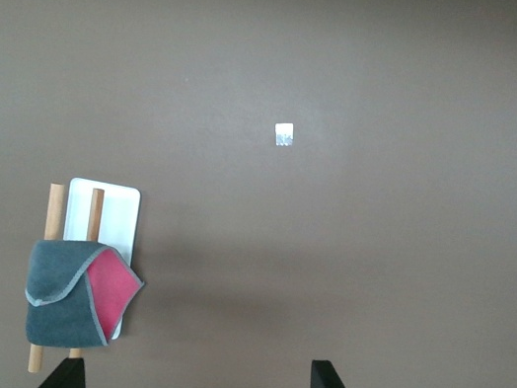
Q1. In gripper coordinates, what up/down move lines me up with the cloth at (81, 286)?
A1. Move 4.3 cm down.

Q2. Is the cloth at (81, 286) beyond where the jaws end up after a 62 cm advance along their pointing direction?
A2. no

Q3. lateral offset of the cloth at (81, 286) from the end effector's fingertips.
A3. 16.5 cm left or so.

